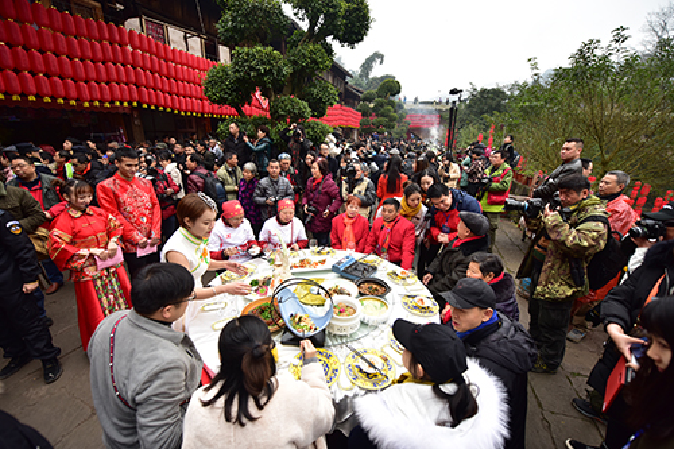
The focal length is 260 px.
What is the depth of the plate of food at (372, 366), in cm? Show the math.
Opposite edges: (344, 369), (395, 369)
Physical size ≈ 35.5 cm
Size in the image = 395 - 344 = 51 px
Depth = focal length * physical size / size in the image = 260 * 35.5 / 51 = 181.0 cm
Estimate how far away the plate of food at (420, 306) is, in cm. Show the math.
Opposite edges: (402, 304), (438, 306)
Physical size ≈ 34.1 cm
Size in the image = sqrt((438 - 402)^2 + (306 - 304)^2) = 36 px
Depth = focal length * physical size / size in the image = 260 * 34.1 / 36 = 246.3 cm
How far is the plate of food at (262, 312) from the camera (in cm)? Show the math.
Opposite edges: (258, 299), (273, 332)
Physical size ≈ 32.1 cm
Size in the image = sqrt((273 - 258)^2 + (332 - 299)^2) = 36 px
Depth = focal length * physical size / size in the image = 260 * 32.1 / 36 = 231.8 cm
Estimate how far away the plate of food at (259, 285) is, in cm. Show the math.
Opposite edges: (249, 283), (271, 283)
Physical size ≈ 22.7 cm
Size in the image = 271 - 249 = 22 px
Depth = focal length * physical size / size in the image = 260 * 22.7 / 22 = 268.3 cm
